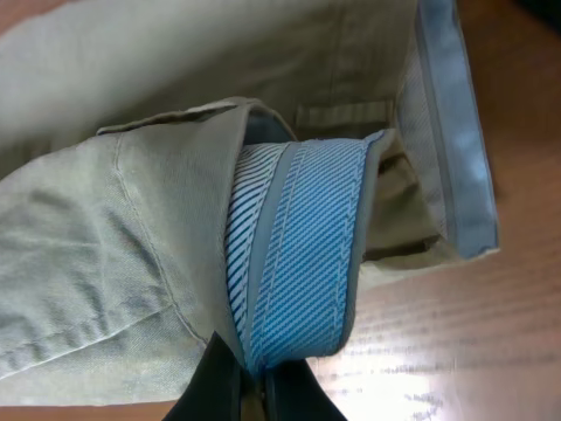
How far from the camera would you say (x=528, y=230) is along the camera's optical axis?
18.3 cm

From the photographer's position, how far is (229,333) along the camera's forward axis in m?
0.078

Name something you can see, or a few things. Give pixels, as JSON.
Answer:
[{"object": "khaki cloth", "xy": [33, 235]}]

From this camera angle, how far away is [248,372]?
67 millimetres

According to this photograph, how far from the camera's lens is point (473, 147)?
186 mm

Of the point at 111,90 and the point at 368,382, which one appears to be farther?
the point at 111,90

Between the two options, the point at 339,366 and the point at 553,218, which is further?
the point at 339,366

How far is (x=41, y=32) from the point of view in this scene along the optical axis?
0.936ft

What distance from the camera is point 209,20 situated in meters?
0.233

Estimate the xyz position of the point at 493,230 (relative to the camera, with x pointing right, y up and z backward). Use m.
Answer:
(0.099, -0.010, -0.185)

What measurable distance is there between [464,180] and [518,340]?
80 millimetres

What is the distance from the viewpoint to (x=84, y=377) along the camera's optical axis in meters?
0.224

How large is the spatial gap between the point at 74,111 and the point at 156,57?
0.085 metres

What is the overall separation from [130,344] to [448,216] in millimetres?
185

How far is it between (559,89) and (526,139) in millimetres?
24

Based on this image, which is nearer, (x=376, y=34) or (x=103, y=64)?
(x=376, y=34)

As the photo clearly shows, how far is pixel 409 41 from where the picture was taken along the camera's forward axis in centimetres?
19.4

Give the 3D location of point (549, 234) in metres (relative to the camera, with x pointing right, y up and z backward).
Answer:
(0.121, -0.011, -0.181)
